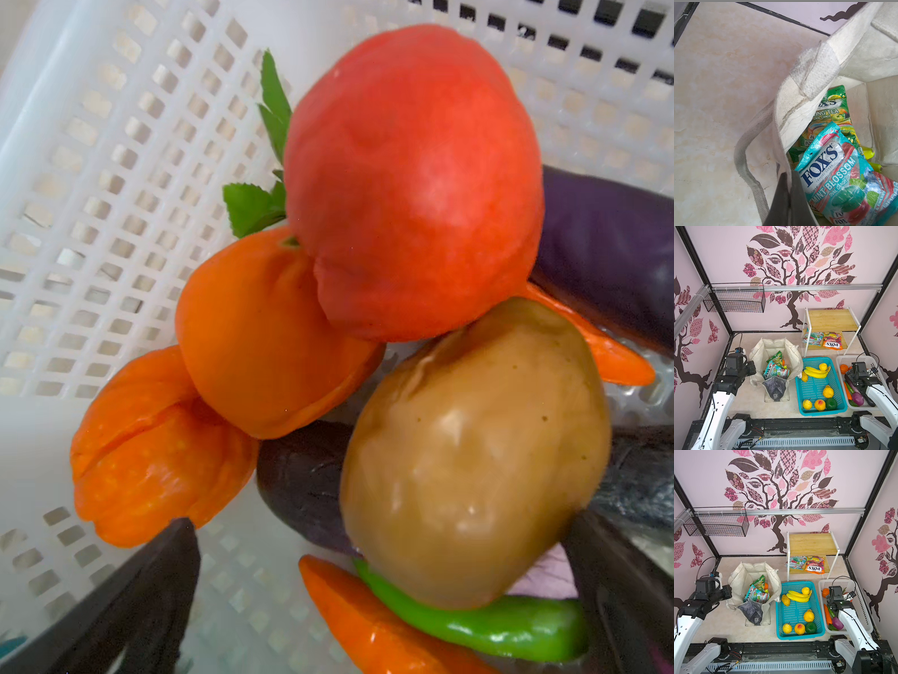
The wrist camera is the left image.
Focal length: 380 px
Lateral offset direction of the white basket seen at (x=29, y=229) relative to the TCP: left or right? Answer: It's left for the white basket seen at (x=29, y=229).
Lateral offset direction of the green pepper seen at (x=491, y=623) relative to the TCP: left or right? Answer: It's right for the green pepper seen at (x=491, y=623).
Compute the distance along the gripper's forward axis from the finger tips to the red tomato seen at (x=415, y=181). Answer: Something like 0.02 m.
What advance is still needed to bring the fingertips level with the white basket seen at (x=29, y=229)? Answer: Around 0.07 m forward.
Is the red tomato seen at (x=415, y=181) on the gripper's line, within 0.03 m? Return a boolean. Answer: False
